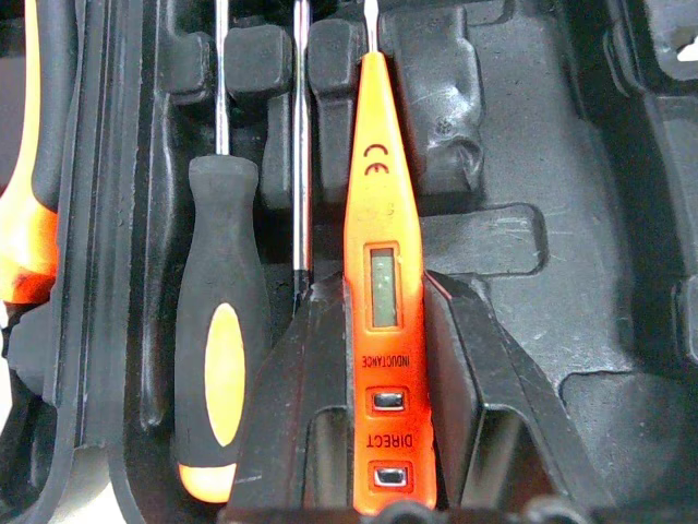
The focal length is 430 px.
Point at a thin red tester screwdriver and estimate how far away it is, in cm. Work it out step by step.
Position in the image: (384, 217)
Opposite edges: (343, 277), (423, 274)
Size in the image = √((423 − 343)² + (277 − 274)²) = 80 px
True size ≈ 1.7 cm
Distance = focal length × true size / size in the image = 430 × 1.7 / 80 = 9.1 cm
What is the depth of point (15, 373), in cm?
9.8
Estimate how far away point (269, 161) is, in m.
0.101
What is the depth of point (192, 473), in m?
0.085
